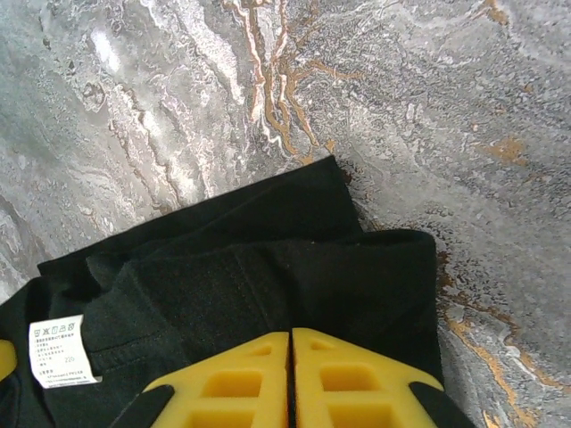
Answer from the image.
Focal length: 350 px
Prompt: In terms of distance to the camera, which is greater: the folded cloth @ (267,259) or the white care label @ (61,350)?
Response: Farther: the white care label

Prompt: In terms of distance to the camera, which is greater: the spot at (29,43) or the spot at (198,353)?
Response: Farther: the spot at (29,43)

Prompt: In terms of distance to the camera, which is greater: the spot at (273,395) or the spot at (103,403)?
Response: Farther: the spot at (103,403)

